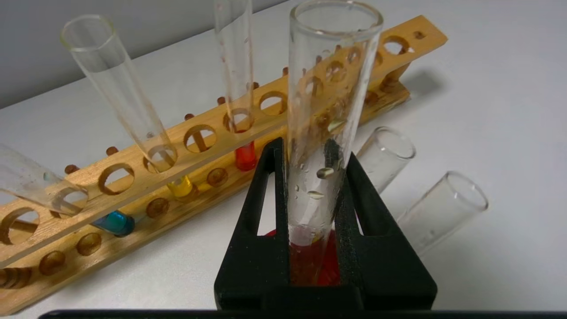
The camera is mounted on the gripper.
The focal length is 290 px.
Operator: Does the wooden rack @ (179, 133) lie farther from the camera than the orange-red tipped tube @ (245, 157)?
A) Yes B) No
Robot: B) No
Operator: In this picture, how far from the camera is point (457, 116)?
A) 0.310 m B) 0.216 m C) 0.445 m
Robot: A) 0.310 m
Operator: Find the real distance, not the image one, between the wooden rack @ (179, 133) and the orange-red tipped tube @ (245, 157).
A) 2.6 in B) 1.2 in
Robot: A) 2.6 in
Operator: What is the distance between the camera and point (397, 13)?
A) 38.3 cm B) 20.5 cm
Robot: A) 38.3 cm
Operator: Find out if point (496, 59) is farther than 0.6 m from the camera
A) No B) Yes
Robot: A) No
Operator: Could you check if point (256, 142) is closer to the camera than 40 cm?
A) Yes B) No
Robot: A) Yes
